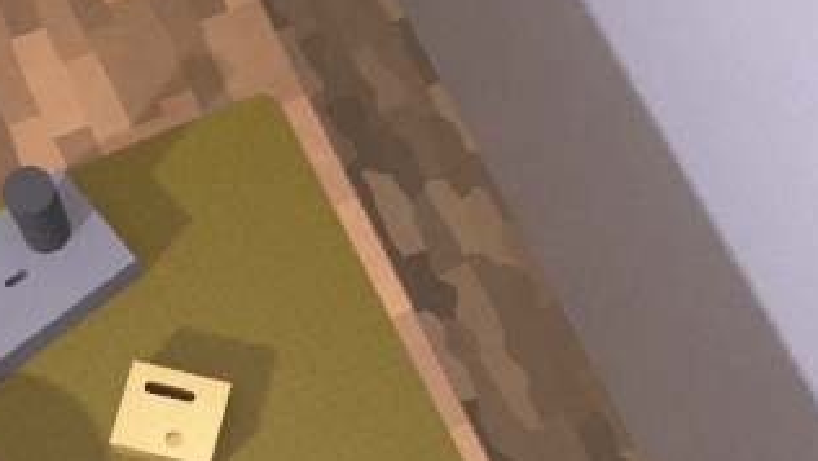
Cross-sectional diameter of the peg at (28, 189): 3 centimetres
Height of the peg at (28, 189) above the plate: 6 centimetres
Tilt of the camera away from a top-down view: 23 deg
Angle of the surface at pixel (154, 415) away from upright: 90 deg
